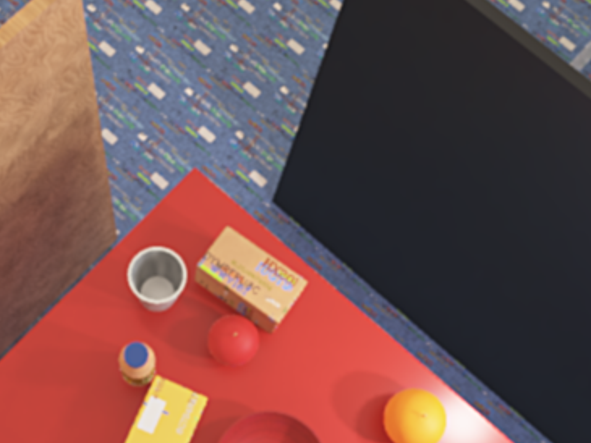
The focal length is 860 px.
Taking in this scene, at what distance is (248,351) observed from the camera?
1.101m

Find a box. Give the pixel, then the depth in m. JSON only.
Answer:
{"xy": [248, 280], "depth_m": 1.106}

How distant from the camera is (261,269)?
1.114m

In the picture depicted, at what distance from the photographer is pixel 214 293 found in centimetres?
116.6

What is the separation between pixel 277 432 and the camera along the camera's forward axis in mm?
1112

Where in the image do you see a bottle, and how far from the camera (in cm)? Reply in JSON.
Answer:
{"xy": [138, 364], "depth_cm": 100.9}

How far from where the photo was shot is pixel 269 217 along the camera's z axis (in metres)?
2.077

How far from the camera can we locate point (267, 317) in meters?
1.104

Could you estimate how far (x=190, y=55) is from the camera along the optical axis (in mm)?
2188

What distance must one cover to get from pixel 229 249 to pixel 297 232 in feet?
3.161

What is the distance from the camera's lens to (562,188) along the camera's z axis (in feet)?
4.191

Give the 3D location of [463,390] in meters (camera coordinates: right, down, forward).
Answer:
(0.385, 0.390, 2.008)

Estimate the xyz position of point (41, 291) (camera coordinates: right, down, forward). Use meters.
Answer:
(-0.543, 0.150, 1.800)
